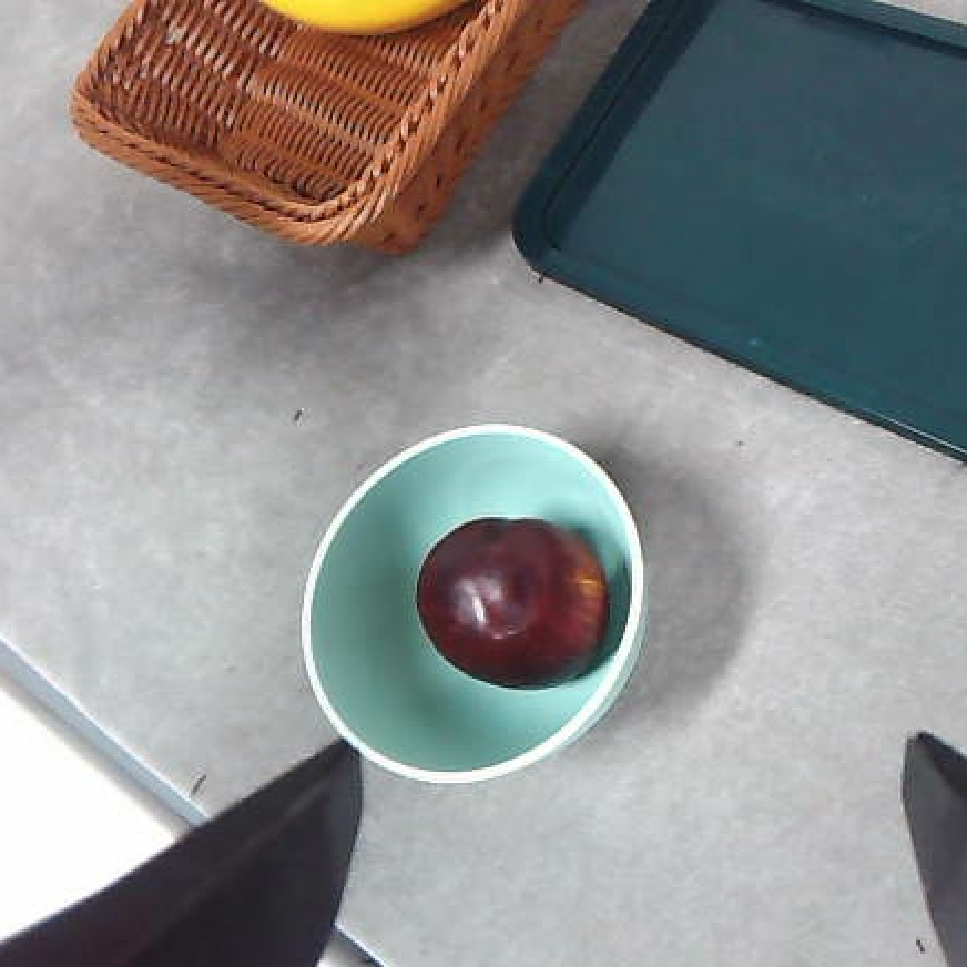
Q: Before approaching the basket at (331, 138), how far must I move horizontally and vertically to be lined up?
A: The move is 141 mm left and 73 mm up.
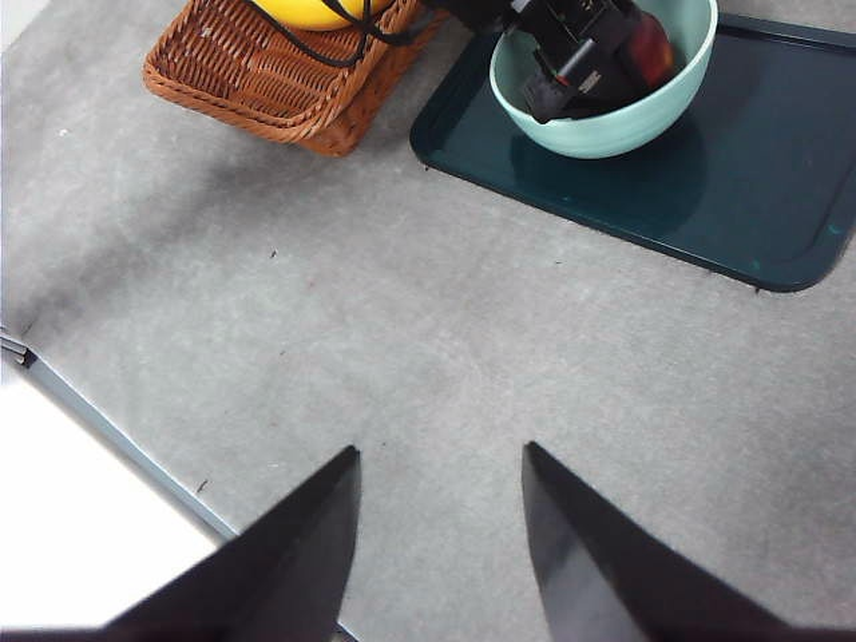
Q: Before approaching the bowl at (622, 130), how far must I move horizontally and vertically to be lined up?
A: The move is 92 mm right and 51 mm up.
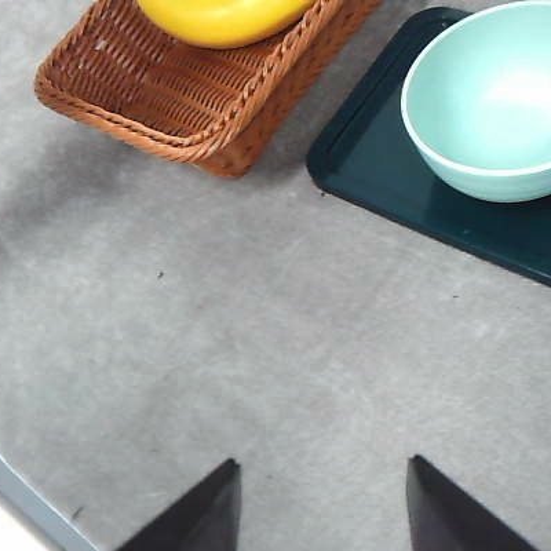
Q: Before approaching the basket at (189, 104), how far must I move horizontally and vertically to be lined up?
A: The move is 100 mm left and 60 mm up.
